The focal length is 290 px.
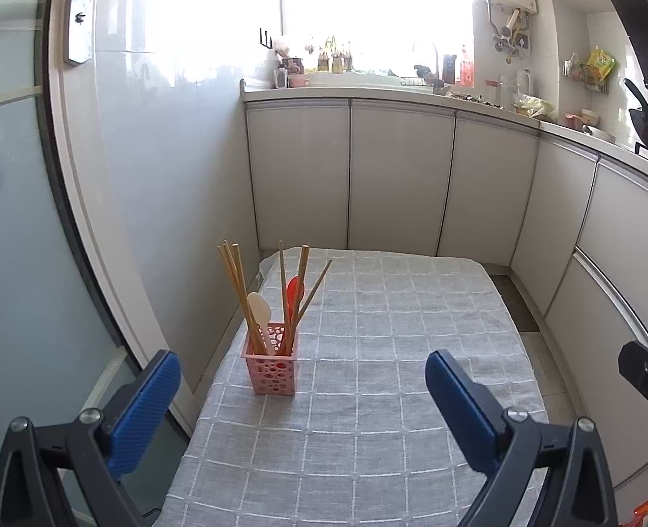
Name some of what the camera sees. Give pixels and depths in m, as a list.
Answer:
- pink perforated holder [271,364]: 0.382 m
- white spoon [259,310]: 0.410 m
- red spoon [292,289]: 0.424 m

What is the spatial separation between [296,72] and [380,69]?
17.46 inches

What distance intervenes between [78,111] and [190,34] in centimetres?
54.2

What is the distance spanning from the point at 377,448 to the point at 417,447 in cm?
5.9

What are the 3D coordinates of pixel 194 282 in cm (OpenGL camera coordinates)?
(-35.3, -5.1, -74.1)

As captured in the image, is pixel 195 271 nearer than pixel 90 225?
No

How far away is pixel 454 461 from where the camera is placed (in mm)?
317

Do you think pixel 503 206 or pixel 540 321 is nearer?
pixel 540 321

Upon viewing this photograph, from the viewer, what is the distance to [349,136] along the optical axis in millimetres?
1009

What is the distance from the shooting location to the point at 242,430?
0.362 meters

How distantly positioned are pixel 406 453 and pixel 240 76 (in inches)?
46.12

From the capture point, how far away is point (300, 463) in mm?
326

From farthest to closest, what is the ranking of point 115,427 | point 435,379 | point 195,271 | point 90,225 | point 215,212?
point 215,212 > point 195,271 > point 90,225 > point 435,379 > point 115,427

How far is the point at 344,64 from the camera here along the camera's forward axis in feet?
4.270

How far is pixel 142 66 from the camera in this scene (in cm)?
40.3

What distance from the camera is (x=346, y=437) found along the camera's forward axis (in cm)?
36.2

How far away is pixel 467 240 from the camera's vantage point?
1182mm

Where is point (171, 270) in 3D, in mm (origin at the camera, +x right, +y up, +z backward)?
(-361, -16, -627)
